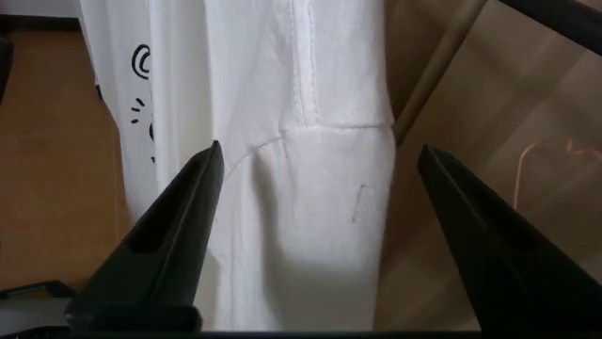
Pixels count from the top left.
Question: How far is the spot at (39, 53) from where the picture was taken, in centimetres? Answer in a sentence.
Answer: From the lens, the spot at (39, 53) is about 156.3 cm away.

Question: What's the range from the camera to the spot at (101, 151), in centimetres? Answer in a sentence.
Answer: In camera coordinates, the spot at (101, 151) has a depth of 130.7 cm.

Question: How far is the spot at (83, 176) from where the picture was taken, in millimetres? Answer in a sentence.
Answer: In camera coordinates, the spot at (83, 176) has a depth of 1209 mm.

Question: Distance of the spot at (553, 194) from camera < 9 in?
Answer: no

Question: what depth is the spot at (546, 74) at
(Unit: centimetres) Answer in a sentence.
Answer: The depth of the spot at (546, 74) is 47.0 cm.

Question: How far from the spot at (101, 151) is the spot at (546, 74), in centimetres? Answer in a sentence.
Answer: A straight line from the spot at (546, 74) to the spot at (101, 151) would be 151.1 cm long.

